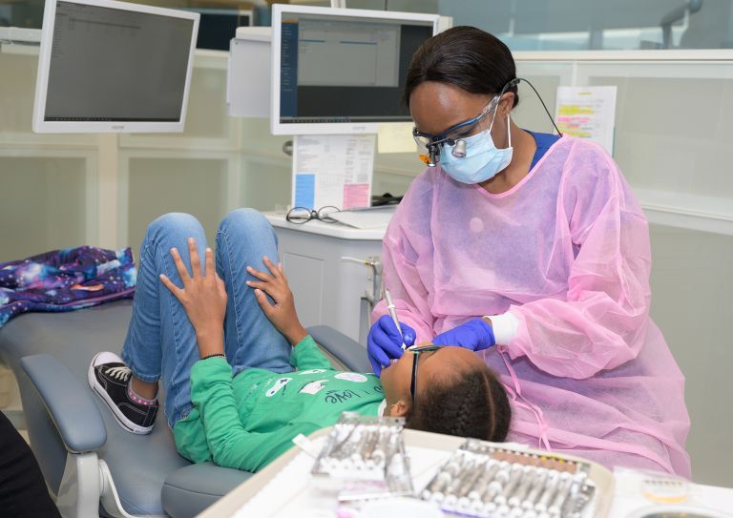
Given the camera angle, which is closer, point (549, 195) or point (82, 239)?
point (549, 195)

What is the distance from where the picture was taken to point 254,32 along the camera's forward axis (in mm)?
2418

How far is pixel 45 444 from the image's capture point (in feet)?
5.59

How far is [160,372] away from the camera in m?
1.71

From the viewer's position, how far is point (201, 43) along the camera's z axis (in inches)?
139

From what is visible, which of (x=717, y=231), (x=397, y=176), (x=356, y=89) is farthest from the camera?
(x=397, y=176)

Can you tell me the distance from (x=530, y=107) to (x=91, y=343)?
1.36 meters

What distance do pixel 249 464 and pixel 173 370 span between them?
1.27ft

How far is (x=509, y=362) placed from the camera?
1.45m

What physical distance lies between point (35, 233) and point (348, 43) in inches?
63.4

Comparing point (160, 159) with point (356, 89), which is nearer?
point (356, 89)

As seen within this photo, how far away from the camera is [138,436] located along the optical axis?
1.65 m

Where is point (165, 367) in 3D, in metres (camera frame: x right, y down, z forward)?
(-0.41, 0.22, 1.61)

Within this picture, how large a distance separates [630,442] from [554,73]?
1212 mm

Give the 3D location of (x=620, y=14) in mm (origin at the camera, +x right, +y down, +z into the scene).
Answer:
(705, -678, 2211)

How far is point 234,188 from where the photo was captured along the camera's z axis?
12.0 ft

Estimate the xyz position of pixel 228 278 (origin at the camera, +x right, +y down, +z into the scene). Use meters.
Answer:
(-0.29, 0.04, 1.70)

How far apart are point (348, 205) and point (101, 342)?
2.64 ft

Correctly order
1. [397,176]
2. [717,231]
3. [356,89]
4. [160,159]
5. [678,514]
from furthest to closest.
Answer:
[160,159]
[397,176]
[356,89]
[717,231]
[678,514]

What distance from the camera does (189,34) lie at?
8.18 ft

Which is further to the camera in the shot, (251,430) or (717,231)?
(717,231)

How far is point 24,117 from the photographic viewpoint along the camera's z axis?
2.98m

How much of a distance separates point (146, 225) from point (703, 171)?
7.60 ft
